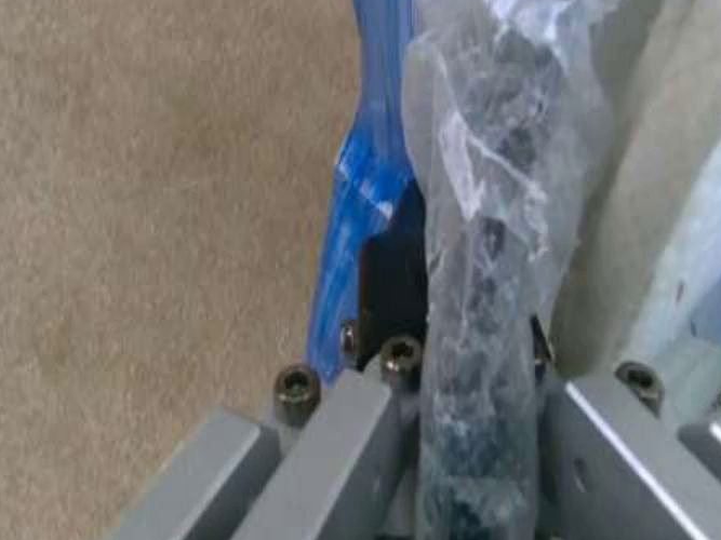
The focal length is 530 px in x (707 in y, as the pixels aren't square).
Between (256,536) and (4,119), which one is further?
(4,119)

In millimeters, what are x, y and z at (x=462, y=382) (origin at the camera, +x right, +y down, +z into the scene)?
(17, 14, 90)

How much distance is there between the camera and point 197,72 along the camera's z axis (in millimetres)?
416

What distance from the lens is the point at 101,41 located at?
1.365 ft

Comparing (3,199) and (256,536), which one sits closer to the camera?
(256,536)

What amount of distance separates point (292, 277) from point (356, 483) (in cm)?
32.7

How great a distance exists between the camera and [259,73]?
41.7cm

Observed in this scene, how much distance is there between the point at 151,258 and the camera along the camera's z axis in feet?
1.314

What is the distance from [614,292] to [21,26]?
1.544ft

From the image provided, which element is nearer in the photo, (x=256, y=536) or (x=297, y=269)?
(x=256, y=536)

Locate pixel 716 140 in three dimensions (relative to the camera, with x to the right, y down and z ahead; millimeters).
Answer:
(63, -17, 89)

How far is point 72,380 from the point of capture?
0.389 m

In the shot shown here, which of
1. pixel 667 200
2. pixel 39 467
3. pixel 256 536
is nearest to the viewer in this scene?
pixel 256 536

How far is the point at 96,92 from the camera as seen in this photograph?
0.412 m

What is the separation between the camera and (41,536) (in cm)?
37.7

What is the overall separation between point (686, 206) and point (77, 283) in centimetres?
40.6

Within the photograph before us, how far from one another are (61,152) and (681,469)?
44.1cm

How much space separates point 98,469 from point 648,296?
0.383 meters

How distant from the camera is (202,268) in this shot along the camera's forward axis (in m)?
0.401

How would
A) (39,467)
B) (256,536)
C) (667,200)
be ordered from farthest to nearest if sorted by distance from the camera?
(39,467) → (667,200) → (256,536)

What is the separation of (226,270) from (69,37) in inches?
7.54

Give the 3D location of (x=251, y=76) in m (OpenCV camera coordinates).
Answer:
(-0.087, -0.116, 0.417)

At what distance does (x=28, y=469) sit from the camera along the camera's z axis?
38.2 centimetres
